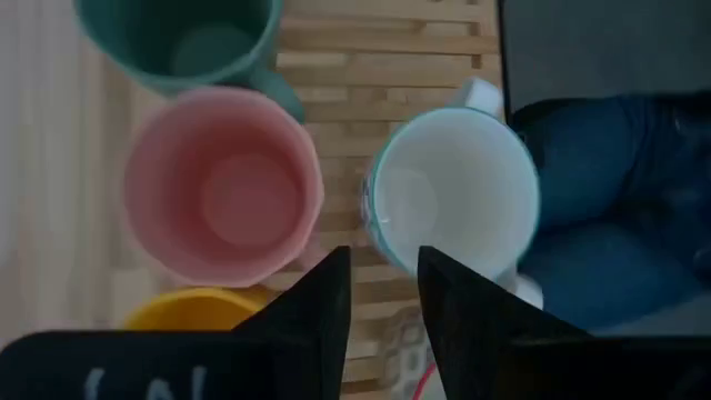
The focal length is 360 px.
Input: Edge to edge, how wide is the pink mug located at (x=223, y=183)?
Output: 86 millimetres
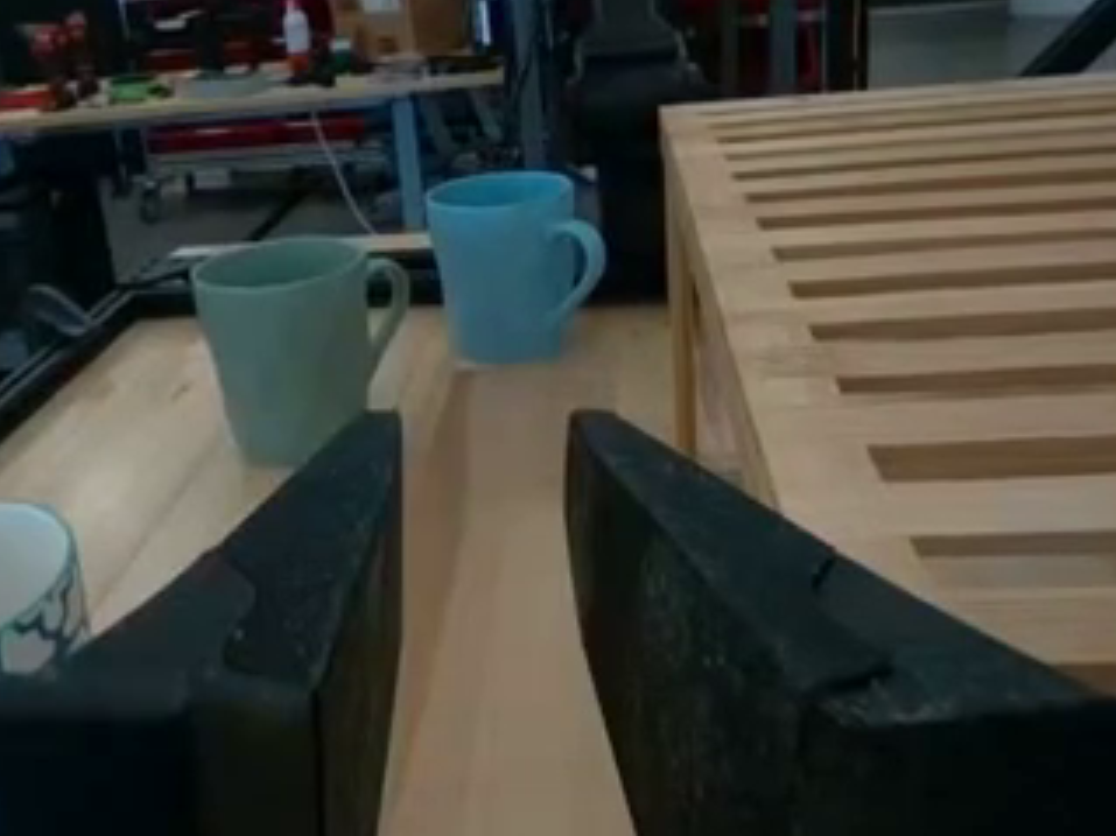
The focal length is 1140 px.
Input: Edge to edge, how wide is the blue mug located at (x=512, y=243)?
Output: 95 millimetres
